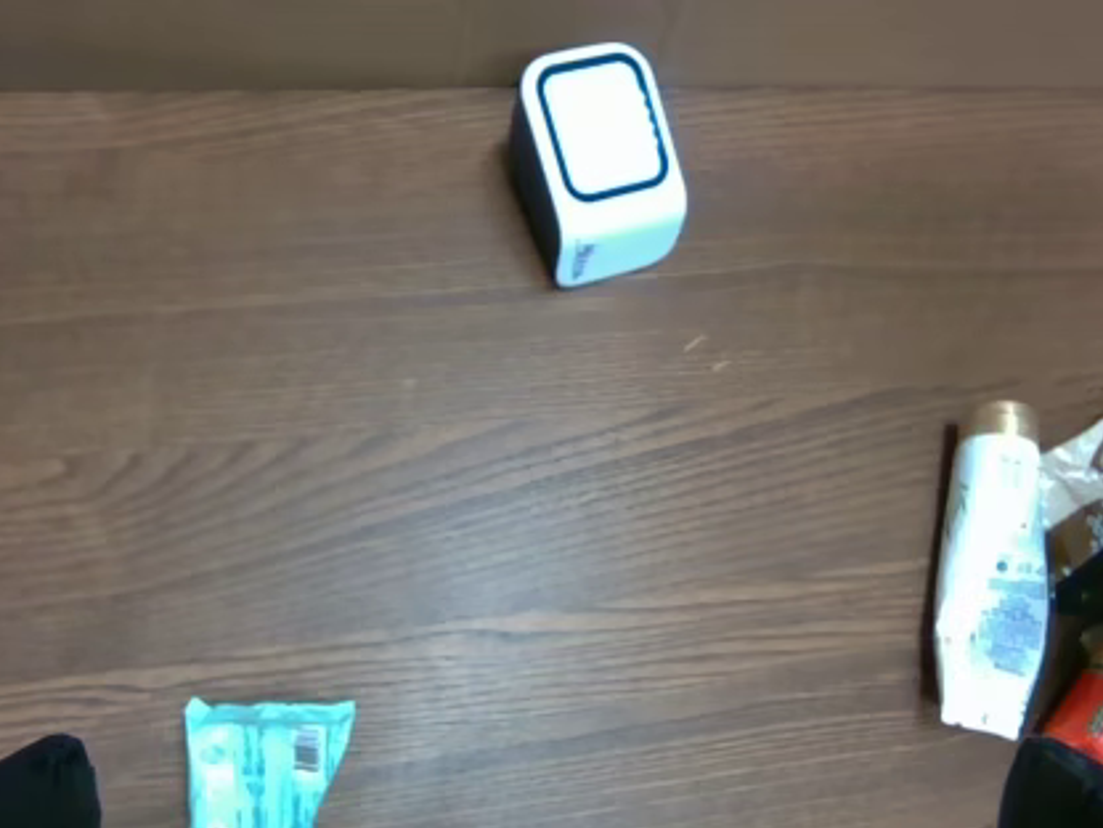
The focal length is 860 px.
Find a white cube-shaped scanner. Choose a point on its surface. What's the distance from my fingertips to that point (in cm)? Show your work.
Where the fingertips would meet: at (526, 785), depth ~ 9.5 cm
White cube-shaped scanner: at (592, 157), depth ~ 52.6 cm
Ahead = object depth - fingertip depth = 52.6 - 9.5 = 43.1 cm
Right of the fingertips ~ 3.6 cm
Down from the fingertips ~ -23.1 cm
Total distance = sqrt(ahead**2 + right**2 + down**2) = sqrt(43.1**2 + 3.6**2 + (-23.1)**2) = 49.0 cm
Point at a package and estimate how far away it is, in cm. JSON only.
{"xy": [269, 747], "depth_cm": 43.9}
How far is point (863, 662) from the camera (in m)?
0.536
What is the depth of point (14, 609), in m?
0.460
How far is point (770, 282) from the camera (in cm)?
61.1
